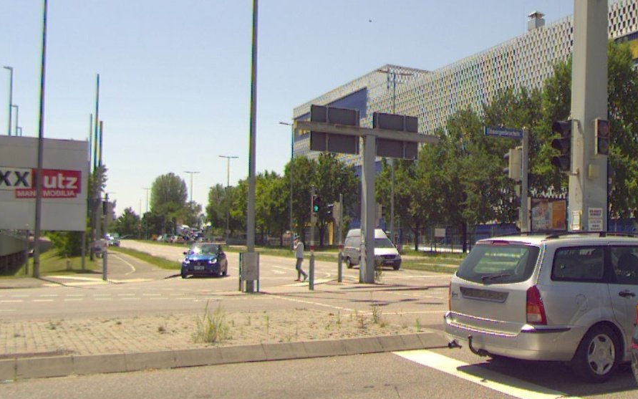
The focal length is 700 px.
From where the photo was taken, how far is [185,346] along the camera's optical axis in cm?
794

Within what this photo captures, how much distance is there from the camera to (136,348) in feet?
25.7

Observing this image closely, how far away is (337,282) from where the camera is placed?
82.9 ft

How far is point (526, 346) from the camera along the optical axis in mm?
6420

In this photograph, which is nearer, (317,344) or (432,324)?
(432,324)

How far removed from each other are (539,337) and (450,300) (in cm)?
105

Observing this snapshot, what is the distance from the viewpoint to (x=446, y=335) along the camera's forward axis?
6941 millimetres

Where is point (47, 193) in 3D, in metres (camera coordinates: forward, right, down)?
(35.66, -12.67, -0.24)

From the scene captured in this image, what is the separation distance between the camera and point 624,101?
57.4 m

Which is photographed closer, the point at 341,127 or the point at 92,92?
the point at 341,127

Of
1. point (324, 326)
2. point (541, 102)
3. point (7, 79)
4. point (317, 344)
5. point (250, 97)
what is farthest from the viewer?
point (541, 102)

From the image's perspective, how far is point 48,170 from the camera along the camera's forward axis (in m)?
35.7

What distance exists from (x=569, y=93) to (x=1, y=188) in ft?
99.7

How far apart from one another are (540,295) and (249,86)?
18.5m

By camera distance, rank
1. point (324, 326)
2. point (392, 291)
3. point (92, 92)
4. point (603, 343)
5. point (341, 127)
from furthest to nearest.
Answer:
point (92, 92) > point (341, 127) > point (392, 291) > point (324, 326) > point (603, 343)

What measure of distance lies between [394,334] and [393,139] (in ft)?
68.8

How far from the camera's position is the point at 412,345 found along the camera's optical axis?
8604 millimetres

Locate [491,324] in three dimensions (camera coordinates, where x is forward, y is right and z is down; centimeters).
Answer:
(657, 166, 115)

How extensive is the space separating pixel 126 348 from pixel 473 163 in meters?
66.0

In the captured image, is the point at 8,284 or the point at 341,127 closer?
the point at 8,284

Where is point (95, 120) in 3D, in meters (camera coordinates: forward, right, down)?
(55.11, -16.16, -5.52)

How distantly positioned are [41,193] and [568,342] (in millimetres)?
32789

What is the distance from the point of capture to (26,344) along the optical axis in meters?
8.12
